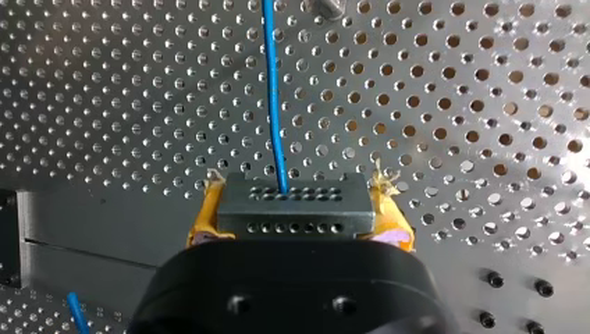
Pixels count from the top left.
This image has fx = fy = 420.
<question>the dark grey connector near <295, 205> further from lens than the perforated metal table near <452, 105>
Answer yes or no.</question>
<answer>No</answer>
